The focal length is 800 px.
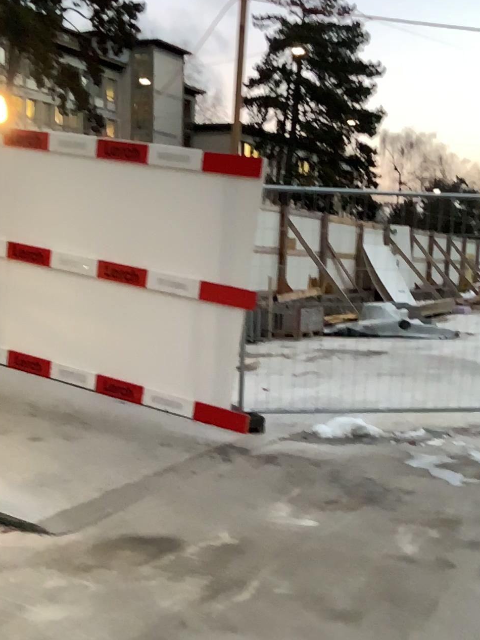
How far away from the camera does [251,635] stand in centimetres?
304

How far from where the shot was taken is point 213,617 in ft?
10.4

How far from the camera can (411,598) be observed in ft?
11.4

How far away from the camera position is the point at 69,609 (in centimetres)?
317

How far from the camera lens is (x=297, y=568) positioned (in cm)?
374

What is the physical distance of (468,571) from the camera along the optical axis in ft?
12.5

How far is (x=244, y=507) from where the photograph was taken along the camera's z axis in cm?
460

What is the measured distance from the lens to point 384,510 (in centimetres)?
466

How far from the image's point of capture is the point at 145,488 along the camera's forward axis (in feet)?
15.7
